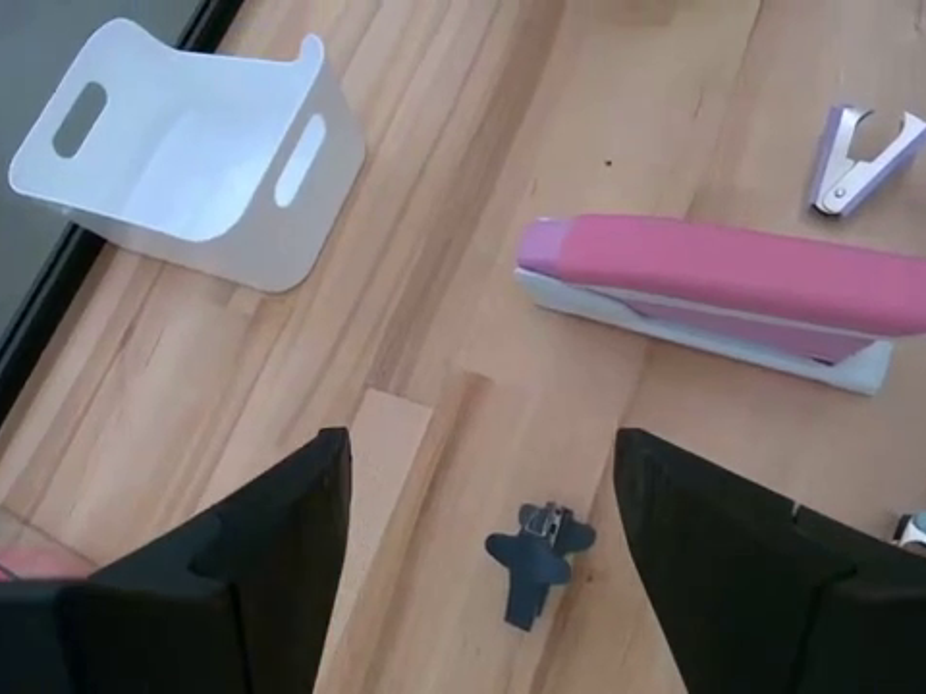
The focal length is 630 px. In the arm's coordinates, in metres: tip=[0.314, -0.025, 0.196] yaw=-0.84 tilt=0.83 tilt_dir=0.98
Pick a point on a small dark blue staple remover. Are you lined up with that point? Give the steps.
Small dark blue staple remover: pixel (541, 561)
Spot straight below the gripper: (564, 568)
Gap right in the image ≈ -0.009 m
Gap up in the image ≈ 0.003 m
Image right, in the arm's axes = (cos(yaw), sin(yaw)) = (cos(-0.84), sin(-0.84)) = (0.667, -0.745)
Image up, in the arm's axes = (-sin(yaw), cos(yaw)) = (0.745, 0.667)
Move = gap right × image right + gap up × image up = -0.009 × (0.667, -0.745) + 0.003 × (0.745, 0.667) = (-0.004, 0.009) m
New position = tip + move = (0.314, -0.025) + (-0.004, 0.009) = (0.310, -0.016) m
Distance to move = √((-0.004)² + 0.009²) = 0.010 m
Lined up (within 0.02 m)? 0.010 < 0.02, so yes
